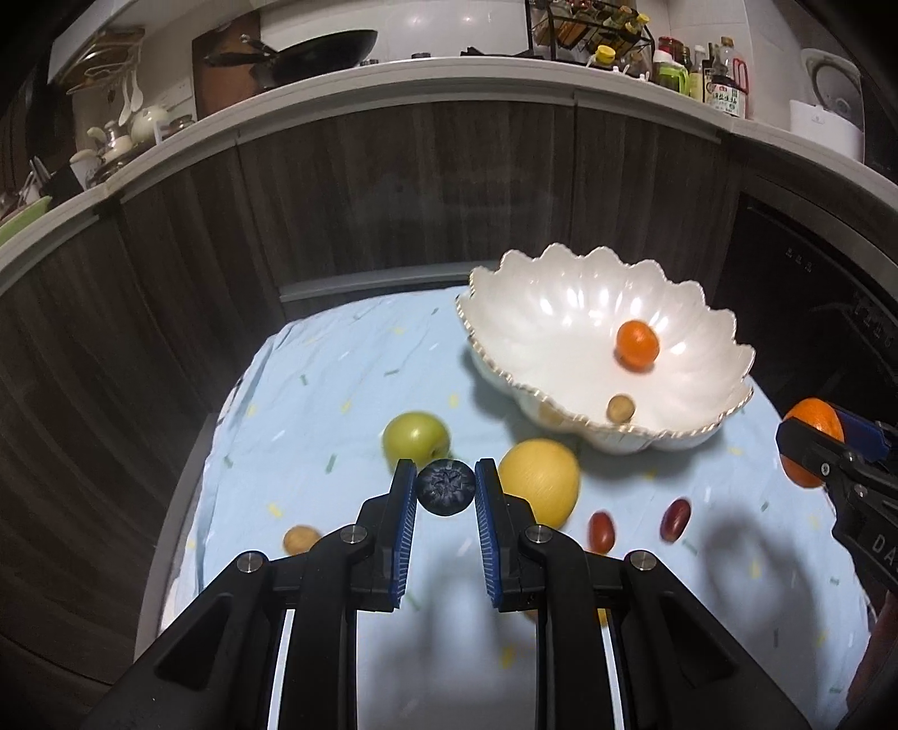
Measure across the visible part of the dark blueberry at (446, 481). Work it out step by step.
Actual size ≈ 1.9 cm
Opposite edges: (446, 459), (446, 516)
Size in the image = 516 - 459 = 57 px
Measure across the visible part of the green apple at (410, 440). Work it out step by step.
Actual size ≈ 4.7 cm
Opposite edges: (381, 444), (450, 435)
Size in the image = sqrt((450 - 381)^2 + (444 - 435)^2) = 70 px
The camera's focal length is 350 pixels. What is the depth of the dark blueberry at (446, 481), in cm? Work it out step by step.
Depth = focal length * actual size / size in the image = 350 * 1.9 / 57 = 11.7 cm
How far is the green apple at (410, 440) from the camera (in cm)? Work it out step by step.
Depth = focal length * actual size / size in the image = 350 * 4.7 / 70 = 23.5 cm
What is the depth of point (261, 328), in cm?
69.2
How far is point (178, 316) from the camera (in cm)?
63.9
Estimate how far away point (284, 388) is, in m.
0.320
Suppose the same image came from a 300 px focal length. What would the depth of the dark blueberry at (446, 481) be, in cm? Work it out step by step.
Depth = focal length * actual size / size in the image = 300 * 1.9 / 57 = 10.0 cm
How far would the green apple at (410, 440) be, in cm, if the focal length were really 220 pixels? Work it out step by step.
Depth = focal length * actual size / size in the image = 220 * 4.7 / 70 = 14.8 cm
